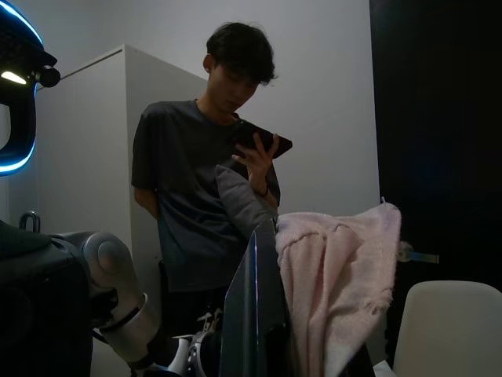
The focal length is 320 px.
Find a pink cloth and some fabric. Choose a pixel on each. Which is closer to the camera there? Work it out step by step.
Pink cloth: pixel (337, 261), depth: about 7.8 cm
Fabric: pixel (180, 145), depth: about 93.5 cm
Compare the depths: 7.8 < 93.5
Closer to the camera: pink cloth
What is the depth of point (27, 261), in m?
0.24
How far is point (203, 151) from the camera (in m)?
0.95
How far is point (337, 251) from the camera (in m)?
0.08
